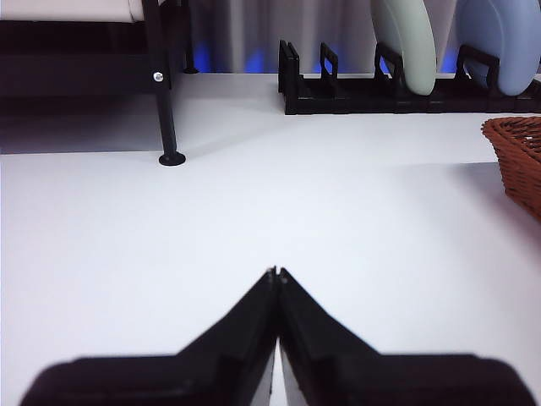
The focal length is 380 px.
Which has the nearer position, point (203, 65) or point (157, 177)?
point (157, 177)

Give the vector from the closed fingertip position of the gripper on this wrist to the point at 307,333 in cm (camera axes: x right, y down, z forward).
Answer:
(0.7, 0.2, -4.7)

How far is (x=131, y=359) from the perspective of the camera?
0.056 metres

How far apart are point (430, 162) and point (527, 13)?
242mm

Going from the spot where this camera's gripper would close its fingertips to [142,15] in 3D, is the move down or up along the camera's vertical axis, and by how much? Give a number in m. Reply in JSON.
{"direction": "up", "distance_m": 0.192}

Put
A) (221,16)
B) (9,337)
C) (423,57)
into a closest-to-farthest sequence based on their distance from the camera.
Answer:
1. (9,337)
2. (423,57)
3. (221,16)

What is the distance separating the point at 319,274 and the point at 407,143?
10.79 inches

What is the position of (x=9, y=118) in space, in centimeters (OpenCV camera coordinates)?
(-35.3, -11.2, 50.9)

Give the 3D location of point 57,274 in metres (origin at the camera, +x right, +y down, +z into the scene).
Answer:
(-0.155, 0.050, 0.274)

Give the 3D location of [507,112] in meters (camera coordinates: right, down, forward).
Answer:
(0.351, -0.138, 0.587)

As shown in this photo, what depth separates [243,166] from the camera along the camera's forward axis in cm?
41.9

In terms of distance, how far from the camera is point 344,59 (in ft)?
2.469

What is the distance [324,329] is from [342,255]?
0.708 feet

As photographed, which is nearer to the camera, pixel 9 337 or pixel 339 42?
pixel 9 337

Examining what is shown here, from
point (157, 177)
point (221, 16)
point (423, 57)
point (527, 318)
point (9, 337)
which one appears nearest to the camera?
point (9, 337)

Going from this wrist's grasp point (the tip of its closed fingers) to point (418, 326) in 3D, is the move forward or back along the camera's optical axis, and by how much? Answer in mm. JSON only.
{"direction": "forward", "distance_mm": 115}

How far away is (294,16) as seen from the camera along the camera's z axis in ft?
2.290

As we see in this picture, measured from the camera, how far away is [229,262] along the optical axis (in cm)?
28.9

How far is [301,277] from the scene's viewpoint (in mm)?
279

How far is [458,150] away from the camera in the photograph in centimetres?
47.2

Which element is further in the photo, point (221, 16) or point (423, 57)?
point (221, 16)

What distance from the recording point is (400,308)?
0.847ft

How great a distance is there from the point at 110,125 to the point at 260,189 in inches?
9.79

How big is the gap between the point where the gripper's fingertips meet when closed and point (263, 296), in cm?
2.7

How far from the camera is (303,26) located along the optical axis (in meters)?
0.704

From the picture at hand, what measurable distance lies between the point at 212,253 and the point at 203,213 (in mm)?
55

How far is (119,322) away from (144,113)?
1.216 feet
